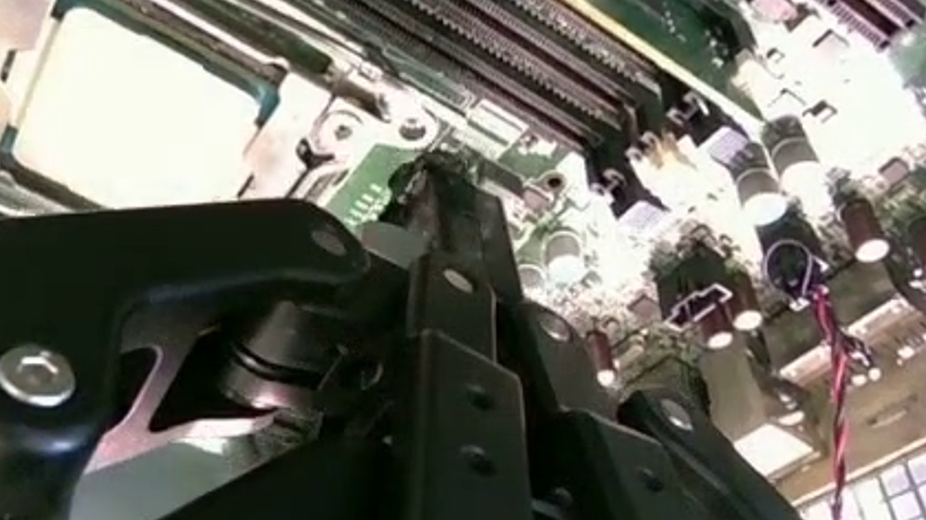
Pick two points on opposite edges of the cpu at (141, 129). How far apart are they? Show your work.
Actual size: about 4.3 cm
Endpoints: (36, 77), (241, 179)
Apparent size = sqrt((241 - 36)^2 + (179 - 77)^2) = 229 px
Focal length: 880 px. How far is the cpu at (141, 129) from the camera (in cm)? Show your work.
Distance = focal length * actual size / apparent size = 880 * 4.3 / 229 = 16.5 cm
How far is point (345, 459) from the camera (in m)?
0.087
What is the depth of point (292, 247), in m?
0.112
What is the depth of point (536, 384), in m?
0.114
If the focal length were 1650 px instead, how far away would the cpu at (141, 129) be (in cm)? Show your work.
Distance = focal length * actual size / apparent size = 1650 * 4.3 / 229 = 31.0 cm
